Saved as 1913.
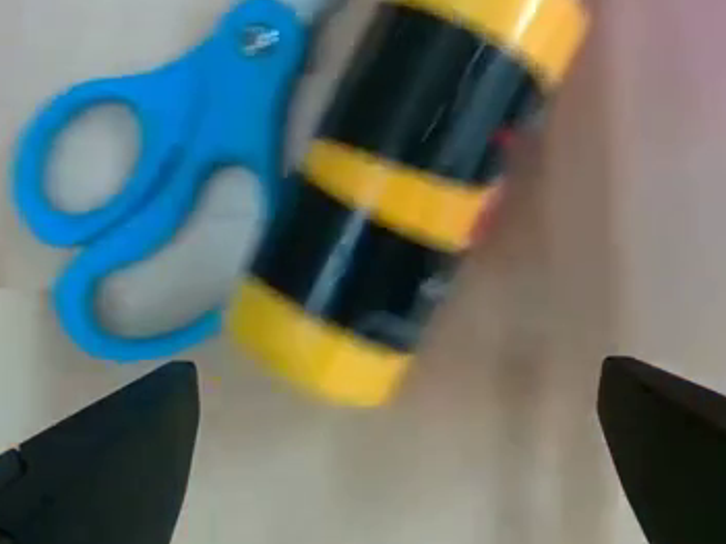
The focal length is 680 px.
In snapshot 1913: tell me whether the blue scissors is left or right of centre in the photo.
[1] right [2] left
[2] left
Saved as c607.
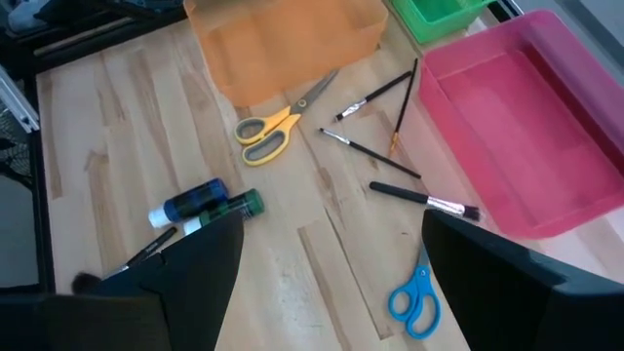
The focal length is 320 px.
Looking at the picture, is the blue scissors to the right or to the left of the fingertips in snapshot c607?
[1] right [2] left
[1] right
